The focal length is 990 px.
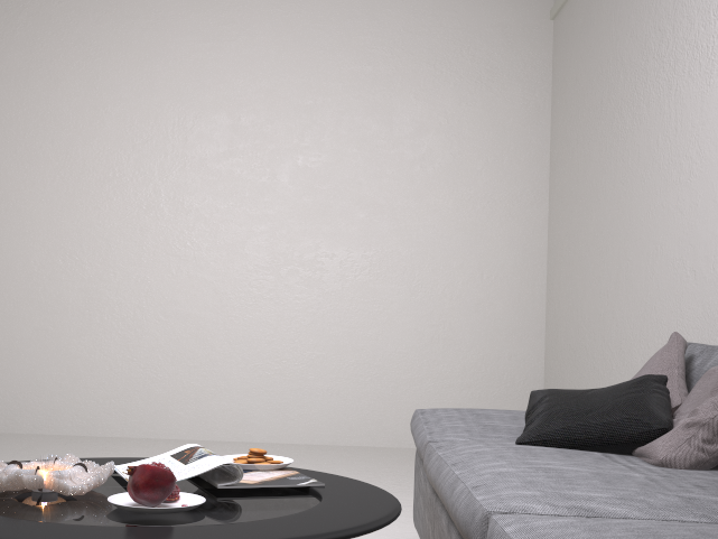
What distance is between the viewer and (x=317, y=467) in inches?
215

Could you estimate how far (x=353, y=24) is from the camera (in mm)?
6736

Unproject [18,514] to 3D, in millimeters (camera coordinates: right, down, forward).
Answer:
(-551, 397, 1590)

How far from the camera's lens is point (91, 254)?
21.6 feet

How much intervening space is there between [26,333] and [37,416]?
0.55 meters

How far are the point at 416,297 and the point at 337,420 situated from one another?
0.97 metres

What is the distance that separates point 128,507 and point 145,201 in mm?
5170

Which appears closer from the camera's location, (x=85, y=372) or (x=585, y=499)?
(x=585, y=499)

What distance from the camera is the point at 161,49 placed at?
668 centimetres

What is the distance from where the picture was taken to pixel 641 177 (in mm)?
4737

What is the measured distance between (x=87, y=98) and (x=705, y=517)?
5.59 m

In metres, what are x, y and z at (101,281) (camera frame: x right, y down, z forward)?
(-1.72, 0.08, 6.57)

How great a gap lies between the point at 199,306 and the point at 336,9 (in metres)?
2.21

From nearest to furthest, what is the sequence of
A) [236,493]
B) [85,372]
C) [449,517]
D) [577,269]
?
[236,493], [449,517], [577,269], [85,372]

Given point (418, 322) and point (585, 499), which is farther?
point (418, 322)

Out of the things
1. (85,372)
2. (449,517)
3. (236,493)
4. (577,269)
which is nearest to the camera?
(236,493)

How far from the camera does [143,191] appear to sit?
6621 mm

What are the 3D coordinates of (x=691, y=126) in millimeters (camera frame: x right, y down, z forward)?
(1361, -587, 4104)

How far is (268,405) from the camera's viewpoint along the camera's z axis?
656 cm

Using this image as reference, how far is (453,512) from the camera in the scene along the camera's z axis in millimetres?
2173

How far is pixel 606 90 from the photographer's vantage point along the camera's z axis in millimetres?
5399

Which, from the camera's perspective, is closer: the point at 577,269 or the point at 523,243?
the point at 577,269

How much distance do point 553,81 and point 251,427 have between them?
121 inches
